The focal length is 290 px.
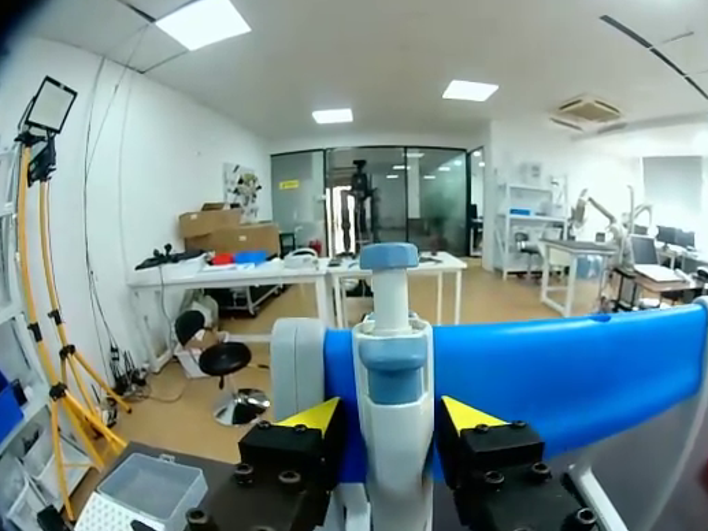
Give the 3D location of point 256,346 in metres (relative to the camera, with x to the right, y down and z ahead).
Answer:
(-0.849, 0.678, 2.337)

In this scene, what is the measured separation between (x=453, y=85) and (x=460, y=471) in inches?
145.57

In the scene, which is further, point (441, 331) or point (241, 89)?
point (241, 89)

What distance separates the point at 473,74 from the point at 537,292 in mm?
2813

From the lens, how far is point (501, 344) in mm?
103

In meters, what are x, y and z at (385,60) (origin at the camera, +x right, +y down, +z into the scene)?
(0.244, -2.118, 2.441)

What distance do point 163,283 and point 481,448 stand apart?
2056 millimetres

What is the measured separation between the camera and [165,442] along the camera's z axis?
1.146 meters

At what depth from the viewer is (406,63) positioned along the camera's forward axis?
2.471 metres

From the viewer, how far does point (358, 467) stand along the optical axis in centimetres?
10.1

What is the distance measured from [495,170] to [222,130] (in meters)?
4.109

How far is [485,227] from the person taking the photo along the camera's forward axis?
4.478m

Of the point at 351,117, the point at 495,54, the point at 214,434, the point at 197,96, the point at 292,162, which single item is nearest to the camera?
the point at 214,434

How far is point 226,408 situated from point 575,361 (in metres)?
1.791

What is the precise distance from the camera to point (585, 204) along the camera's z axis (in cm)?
191.8

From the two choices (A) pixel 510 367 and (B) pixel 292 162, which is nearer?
(A) pixel 510 367

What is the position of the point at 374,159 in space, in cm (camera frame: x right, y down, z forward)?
(36.2, -209.8, 546.8)

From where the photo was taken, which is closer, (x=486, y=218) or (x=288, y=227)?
(x=486, y=218)

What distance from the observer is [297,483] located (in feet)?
0.202

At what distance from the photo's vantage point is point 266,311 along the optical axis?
3168 millimetres

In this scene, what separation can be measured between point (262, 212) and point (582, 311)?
5.227m

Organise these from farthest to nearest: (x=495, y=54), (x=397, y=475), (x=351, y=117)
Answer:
1. (x=351, y=117)
2. (x=495, y=54)
3. (x=397, y=475)

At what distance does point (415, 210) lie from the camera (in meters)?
5.558
